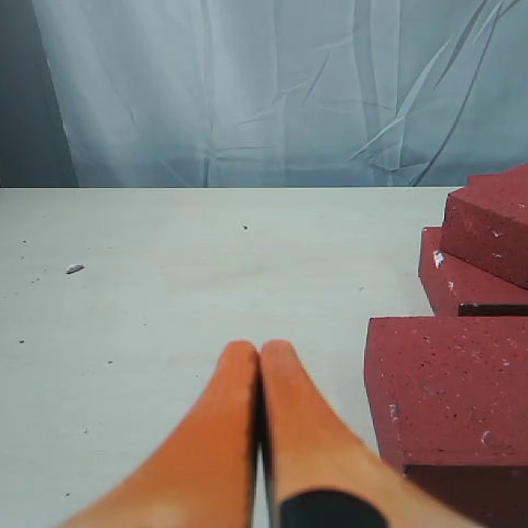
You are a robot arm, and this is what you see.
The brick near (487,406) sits 228 mm from the gripper's fingertips.
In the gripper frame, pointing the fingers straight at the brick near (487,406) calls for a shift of 127 mm to the right and 119 mm down.
